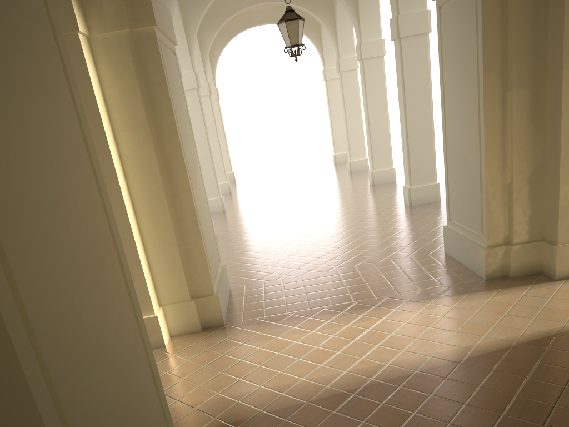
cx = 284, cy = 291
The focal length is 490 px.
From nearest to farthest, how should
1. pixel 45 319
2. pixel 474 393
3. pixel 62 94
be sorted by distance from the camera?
pixel 45 319
pixel 62 94
pixel 474 393

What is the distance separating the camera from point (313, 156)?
91.3 feet

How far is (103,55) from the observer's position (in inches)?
208

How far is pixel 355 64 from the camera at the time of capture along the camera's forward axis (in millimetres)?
17312

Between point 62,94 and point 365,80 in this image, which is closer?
point 62,94

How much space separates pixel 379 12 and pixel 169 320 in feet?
37.5

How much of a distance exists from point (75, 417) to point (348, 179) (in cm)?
1594

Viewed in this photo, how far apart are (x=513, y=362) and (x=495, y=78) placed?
3365mm

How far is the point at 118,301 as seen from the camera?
2.71 m

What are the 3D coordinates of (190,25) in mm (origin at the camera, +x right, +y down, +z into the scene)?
(-2563, -7258, 13319)

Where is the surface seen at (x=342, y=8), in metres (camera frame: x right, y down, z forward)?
(1.93, -9.50, 16.34)

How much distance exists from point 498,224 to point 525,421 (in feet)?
10.8

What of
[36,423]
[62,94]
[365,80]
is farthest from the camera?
[365,80]

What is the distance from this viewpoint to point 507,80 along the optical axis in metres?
5.67

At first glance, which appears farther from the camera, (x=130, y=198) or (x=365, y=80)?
(x=365, y=80)

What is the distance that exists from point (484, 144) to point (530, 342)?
2.54m

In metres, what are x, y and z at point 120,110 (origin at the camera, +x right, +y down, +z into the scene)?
(-1.84, -2.03, 5.46)

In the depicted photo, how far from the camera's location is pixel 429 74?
1048 centimetres

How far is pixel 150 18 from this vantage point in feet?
17.2

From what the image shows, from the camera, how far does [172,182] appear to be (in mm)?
5851

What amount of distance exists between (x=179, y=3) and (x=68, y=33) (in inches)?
384

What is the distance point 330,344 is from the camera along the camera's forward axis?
540 centimetres

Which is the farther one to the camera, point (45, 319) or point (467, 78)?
point (467, 78)
